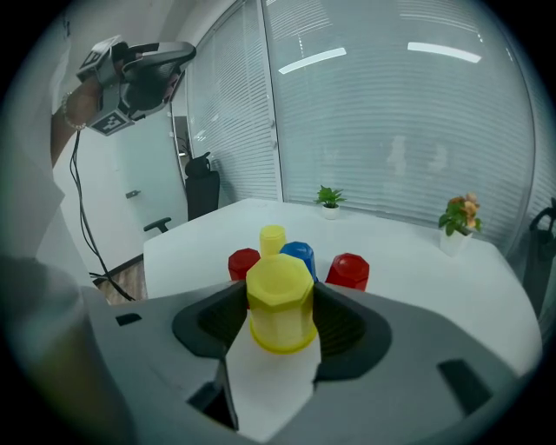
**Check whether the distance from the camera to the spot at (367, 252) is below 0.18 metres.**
no

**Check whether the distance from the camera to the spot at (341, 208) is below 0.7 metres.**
yes

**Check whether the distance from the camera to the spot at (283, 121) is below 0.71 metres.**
yes

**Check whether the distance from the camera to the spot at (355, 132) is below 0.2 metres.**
no

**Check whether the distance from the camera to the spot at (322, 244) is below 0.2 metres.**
no

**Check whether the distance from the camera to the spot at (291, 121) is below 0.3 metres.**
no

